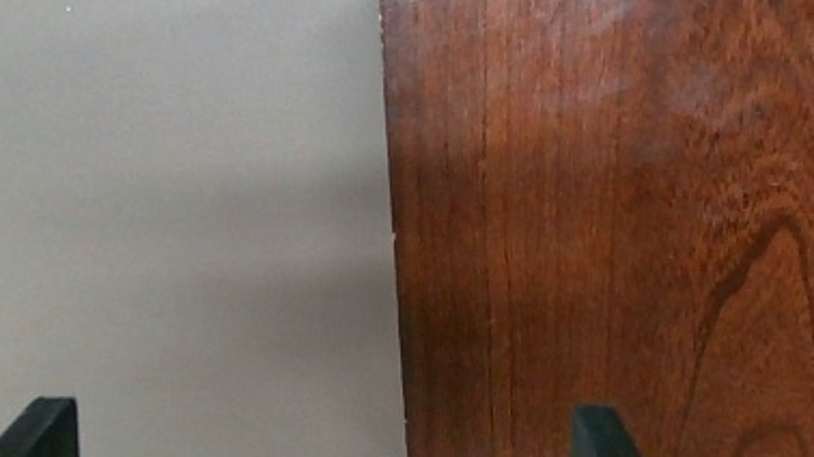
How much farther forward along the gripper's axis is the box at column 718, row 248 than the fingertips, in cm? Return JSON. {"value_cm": 17.1}
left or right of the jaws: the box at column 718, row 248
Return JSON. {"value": "right"}
